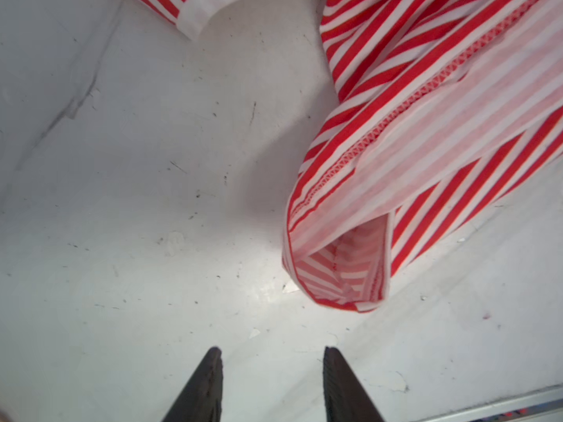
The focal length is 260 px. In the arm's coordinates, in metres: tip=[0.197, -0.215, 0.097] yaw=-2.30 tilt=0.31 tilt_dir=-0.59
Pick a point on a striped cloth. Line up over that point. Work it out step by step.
Striped cloth: at (479, 74)
Spot straight below the gripper: (278, 276)
Offset right in the image ≈ 0.089 m
Offset up in the image ≈ 0.103 m
Image right, in the arm's axes = (cos(yaw), sin(yaw)) = (cos(-2.30), sin(-2.30)) = (-0.666, -0.746)
Image up, in the arm's axes = (-sin(yaw), cos(yaw)) = (0.746, -0.666)
Move = offset right × image right + offset up × image up = 0.089 × (-0.666, -0.746) + 0.103 × (0.746, -0.666) = (0.018, -0.135) m
Target = tip + move = (0.197, -0.215) + (0.018, -0.135) = (0.215, -0.350) m
Distance to move = √(0.018² + (-0.135)²) = 0.136 m
Lined up already (within 0.02 m)? 0.136 ≥ 0.02, so no
